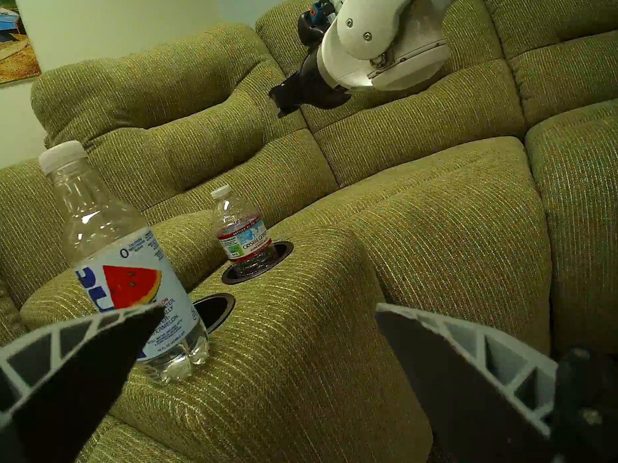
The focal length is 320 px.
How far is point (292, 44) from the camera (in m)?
1.007
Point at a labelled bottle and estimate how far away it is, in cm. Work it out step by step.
Pixel: (121, 265)
Edge pixels: (53, 147), (184, 377)
Size in pixels = √((184 − 53)² + (377 − 147)²) = 265 px
Real size ≈ 20.8 cm
Depth = focal length × real size / size in pixels = 320 × 20.8 / 265 = 25.1 cm
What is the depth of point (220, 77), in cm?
96.6
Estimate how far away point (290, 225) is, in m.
0.732
